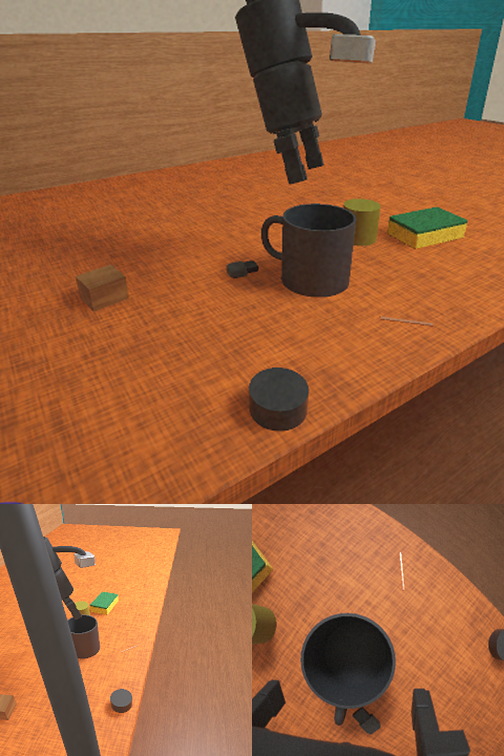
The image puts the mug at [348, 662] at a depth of 26 cm.
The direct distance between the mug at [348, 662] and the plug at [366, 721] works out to 9 cm.
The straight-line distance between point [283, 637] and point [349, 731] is 17 cm.
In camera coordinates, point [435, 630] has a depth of 27 cm.
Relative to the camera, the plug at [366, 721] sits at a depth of 25 cm.
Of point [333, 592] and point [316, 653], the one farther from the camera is point [333, 592].
